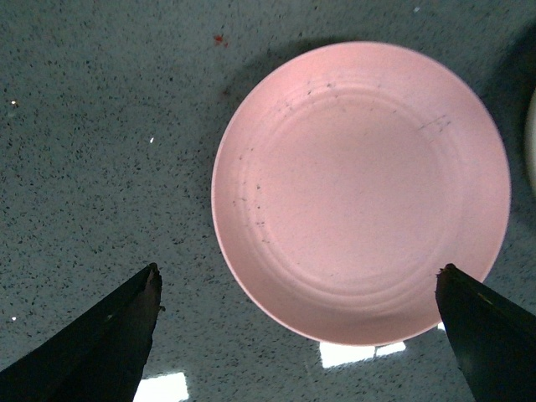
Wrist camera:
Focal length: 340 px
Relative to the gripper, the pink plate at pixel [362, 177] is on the right.
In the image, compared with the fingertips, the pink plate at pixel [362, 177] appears higher.
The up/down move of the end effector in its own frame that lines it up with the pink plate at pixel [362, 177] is 49 millimetres down.
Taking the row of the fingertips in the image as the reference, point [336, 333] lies below it.
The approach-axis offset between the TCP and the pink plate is 173 millimetres.
